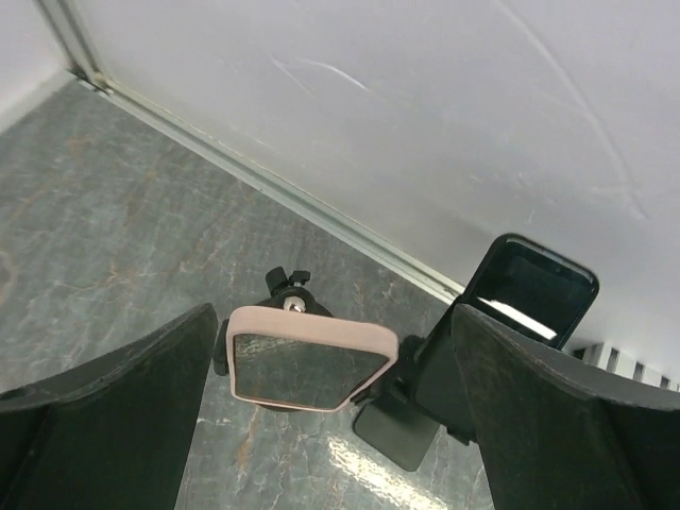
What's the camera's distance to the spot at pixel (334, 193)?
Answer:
about 50.4 centimetres
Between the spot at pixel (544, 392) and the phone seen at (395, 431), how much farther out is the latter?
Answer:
about 30.3 centimetres
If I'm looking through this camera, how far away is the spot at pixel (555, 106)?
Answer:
about 27.3 centimetres
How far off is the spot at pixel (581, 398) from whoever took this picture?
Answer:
about 7.1 centimetres
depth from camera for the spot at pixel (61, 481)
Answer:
about 6.7 centimetres
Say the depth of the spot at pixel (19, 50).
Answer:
about 47.5 centimetres
